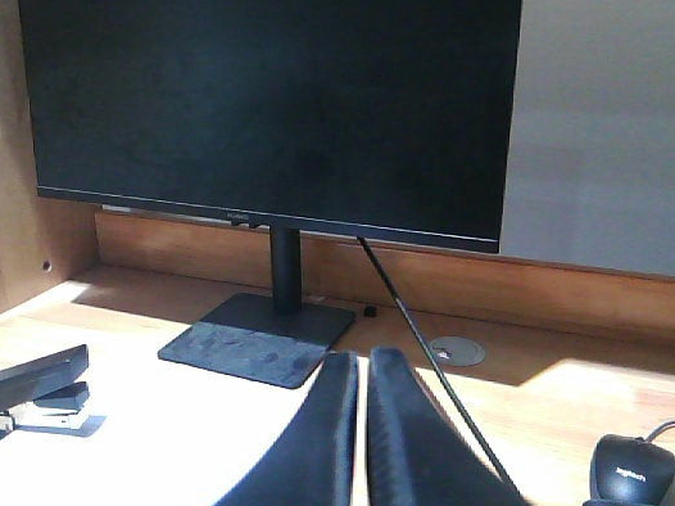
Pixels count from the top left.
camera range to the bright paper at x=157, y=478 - 524 mm
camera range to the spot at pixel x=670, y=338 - 712 mm
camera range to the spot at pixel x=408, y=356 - 707 mm
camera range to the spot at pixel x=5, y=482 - 520 mm
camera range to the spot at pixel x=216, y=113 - 645 mm
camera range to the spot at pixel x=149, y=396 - 636 mm
